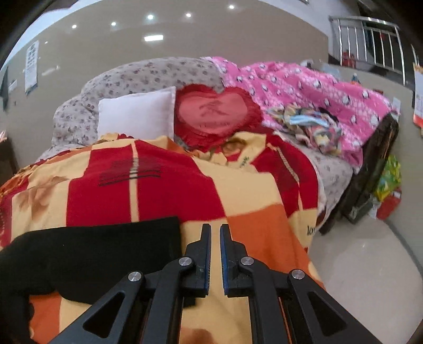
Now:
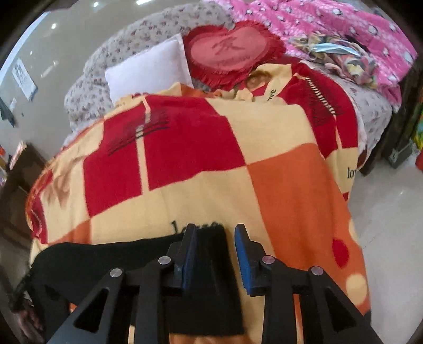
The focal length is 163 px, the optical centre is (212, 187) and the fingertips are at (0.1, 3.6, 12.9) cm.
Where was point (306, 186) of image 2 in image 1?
[273, 237]
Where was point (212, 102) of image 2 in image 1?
[198, 162]
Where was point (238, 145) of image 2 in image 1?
[220, 201]
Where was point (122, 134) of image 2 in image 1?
[111, 170]
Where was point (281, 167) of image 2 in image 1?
[254, 221]
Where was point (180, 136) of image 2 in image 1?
[172, 187]
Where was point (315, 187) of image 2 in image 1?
[281, 238]
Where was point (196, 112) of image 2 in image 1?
[185, 167]
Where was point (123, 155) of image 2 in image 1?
[114, 190]
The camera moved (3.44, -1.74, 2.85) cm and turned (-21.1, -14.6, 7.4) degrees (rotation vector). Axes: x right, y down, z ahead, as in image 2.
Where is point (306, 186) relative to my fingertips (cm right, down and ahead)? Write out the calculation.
In image 1: (273, 237)
Lens distortion: too large to triangulate
Depth ≈ 13.9 cm
Right of the camera ≈ 9.0 cm
Down from the camera ≈ -0.1 cm
Offset = (right, down, depth) - fingertips = (9.0, -0.1, 13.9) - (0.1, 3.6, 12.9) = (8.9, -3.7, 1.0) cm
Between the fingers? no
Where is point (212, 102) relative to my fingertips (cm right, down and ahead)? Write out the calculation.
In image 1: (198, 162)
Lens distortion: large, but it has little effect on this depth
Without the rotation = (198, 162) rotated by (21.1, 14.6, -7.4) degrees = (233, 92)
Disparity in x = 233 - 212 = 21 px
Pixels from centre = 233 - 212 = 21 px
Depth = (focal length * move right - pixels from centre * move ahead) / disparity = (163 * 3.44 - 21 * 2.85) / 21 = (560.72 - 59.85) / 21 = 500.87 / 21 = 23.9 cm
Right of the camera ≈ 0.0 cm
Down from the camera ≈ -13.7 cm
Offset = (right, down, depth) - fingertips = (0.0, -13.7, 23.9) - (0.1, 3.6, 12.9) = (-0.1, -17.3, 11.0) cm
Between the fingers? no
